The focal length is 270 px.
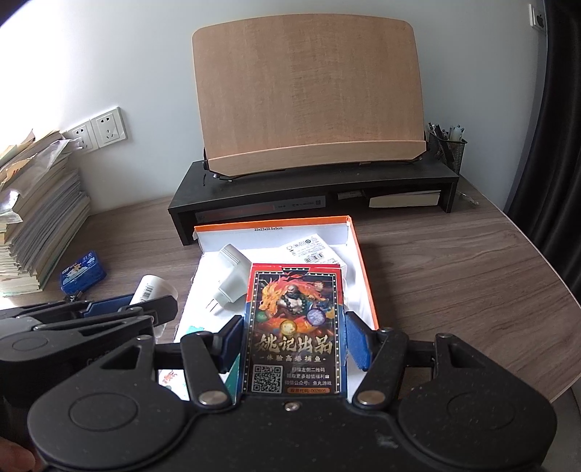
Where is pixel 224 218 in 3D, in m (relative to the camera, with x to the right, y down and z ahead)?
(-0.123, -0.066, 0.476)

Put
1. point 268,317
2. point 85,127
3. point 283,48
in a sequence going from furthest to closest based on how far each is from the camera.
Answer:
point 85,127, point 283,48, point 268,317

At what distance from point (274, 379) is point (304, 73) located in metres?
0.436

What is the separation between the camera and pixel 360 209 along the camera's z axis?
18.65 inches

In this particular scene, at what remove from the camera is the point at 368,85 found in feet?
1.254

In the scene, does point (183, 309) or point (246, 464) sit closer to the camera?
point (246, 464)

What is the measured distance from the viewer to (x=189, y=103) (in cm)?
47.5

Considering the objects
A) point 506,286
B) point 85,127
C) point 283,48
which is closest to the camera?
point 506,286

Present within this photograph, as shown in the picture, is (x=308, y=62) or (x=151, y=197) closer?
(x=308, y=62)

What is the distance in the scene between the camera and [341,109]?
0.402 metres

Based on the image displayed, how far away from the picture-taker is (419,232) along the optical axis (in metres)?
0.412

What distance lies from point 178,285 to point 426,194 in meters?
0.444

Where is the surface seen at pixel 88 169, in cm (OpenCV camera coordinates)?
(-52.1, -21.7, 52.2)

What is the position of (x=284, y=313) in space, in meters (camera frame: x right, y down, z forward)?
(-0.004, 0.030, 0.138)

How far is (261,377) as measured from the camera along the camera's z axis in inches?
4.62

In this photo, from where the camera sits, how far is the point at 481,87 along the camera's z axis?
0.468 metres

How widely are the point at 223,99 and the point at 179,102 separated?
0.543 feet

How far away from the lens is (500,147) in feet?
1.898

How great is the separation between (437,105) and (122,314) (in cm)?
70.2

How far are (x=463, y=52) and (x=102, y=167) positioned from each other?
92.6 centimetres

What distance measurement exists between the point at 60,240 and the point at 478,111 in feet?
3.532

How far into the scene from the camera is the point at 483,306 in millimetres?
290

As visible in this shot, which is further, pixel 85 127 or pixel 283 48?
pixel 85 127
